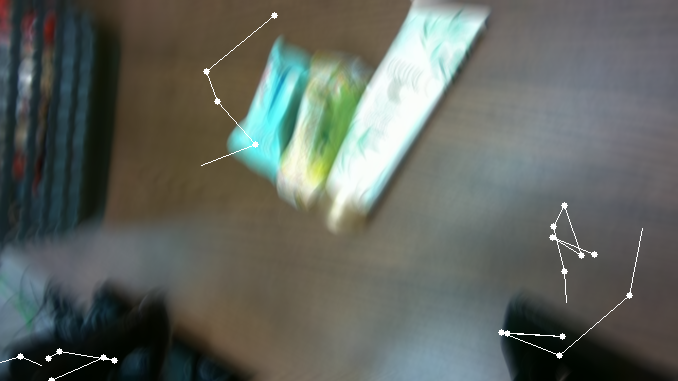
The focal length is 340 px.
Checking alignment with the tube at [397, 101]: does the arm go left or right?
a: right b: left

a

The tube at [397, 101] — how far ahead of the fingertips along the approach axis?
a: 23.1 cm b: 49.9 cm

a

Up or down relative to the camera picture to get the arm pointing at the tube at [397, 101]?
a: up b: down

a

